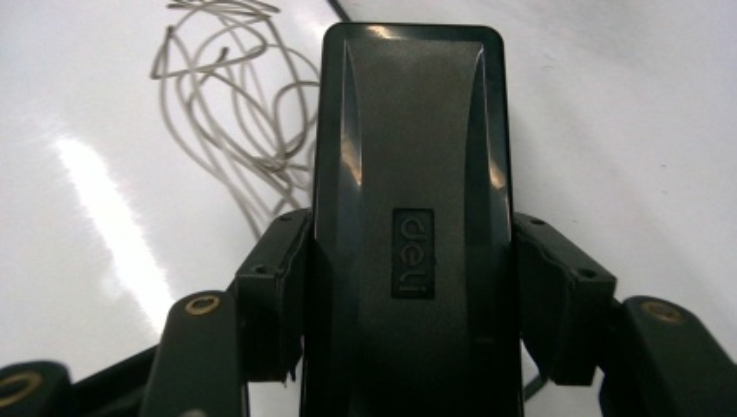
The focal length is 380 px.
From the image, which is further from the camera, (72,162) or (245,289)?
(72,162)

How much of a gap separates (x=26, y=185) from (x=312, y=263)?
9.9 cm

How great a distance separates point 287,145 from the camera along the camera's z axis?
122 mm

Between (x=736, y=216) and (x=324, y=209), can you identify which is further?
(x=736, y=216)

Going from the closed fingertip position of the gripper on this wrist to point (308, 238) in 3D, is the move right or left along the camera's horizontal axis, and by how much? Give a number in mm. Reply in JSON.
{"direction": "left", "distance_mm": 22}

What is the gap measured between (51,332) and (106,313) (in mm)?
15

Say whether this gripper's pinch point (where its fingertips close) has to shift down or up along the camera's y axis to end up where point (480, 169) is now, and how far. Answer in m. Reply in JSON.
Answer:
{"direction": "up", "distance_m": 0.017}

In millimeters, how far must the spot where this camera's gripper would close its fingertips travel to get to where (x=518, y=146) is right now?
58

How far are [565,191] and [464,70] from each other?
0.069 meters

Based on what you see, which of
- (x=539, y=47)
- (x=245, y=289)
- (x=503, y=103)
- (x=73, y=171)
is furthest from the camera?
(x=539, y=47)

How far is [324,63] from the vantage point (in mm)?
89

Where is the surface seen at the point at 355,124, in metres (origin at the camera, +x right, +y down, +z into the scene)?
(-0.003, -0.019, 0.084)

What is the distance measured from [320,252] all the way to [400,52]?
50 mm

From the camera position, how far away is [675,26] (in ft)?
0.495

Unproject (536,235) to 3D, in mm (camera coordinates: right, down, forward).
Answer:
(36, 5, 80)

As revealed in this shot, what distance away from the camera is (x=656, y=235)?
0.130 metres

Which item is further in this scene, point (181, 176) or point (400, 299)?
point (181, 176)

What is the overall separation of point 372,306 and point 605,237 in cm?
9.7

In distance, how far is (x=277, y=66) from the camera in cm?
12.8

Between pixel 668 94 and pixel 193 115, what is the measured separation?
17.4cm

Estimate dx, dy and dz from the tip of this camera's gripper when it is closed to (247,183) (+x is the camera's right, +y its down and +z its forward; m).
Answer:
(-0.046, -0.016, 0.006)

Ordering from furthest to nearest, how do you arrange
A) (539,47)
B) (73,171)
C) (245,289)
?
(539,47) > (73,171) > (245,289)

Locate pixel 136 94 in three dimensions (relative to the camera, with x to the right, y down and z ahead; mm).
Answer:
(-75, -37, 122)

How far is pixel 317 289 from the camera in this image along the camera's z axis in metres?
0.078

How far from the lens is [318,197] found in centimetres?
8.1

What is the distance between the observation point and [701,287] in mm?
127

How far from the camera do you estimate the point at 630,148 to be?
0.137m
